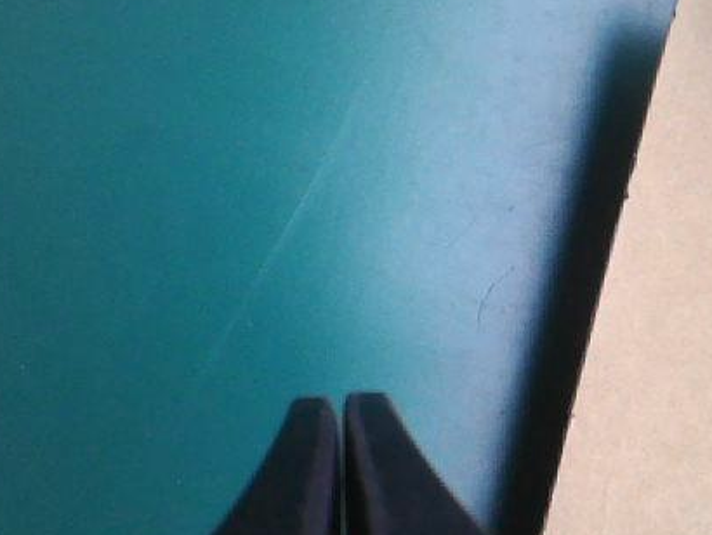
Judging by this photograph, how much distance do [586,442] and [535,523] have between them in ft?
0.107

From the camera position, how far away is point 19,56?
0.934 ft

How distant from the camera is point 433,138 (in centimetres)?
29.7

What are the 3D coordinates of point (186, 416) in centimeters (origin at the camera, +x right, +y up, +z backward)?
(-5.7, -5.0, -29.1)

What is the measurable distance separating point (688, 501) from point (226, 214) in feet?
0.606

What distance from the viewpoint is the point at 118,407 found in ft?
0.947

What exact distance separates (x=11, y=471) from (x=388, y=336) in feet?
0.437

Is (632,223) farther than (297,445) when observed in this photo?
Yes

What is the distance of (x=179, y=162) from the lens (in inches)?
11.38

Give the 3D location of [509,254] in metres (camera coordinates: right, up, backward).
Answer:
(0.053, 0.005, -0.299)

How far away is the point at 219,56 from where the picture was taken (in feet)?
0.951

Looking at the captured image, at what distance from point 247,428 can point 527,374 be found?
0.098 meters

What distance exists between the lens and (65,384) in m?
0.287

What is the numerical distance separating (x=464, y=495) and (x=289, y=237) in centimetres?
10.7

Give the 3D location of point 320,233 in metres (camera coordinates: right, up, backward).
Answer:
(-0.012, 0.012, -0.298)

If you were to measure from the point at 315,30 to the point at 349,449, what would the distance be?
0.713 feet

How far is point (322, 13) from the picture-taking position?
0.960ft

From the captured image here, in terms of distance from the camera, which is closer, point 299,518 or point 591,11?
point 299,518

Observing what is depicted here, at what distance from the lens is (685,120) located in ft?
0.985

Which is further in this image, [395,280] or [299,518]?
[395,280]

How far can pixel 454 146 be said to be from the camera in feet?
0.974
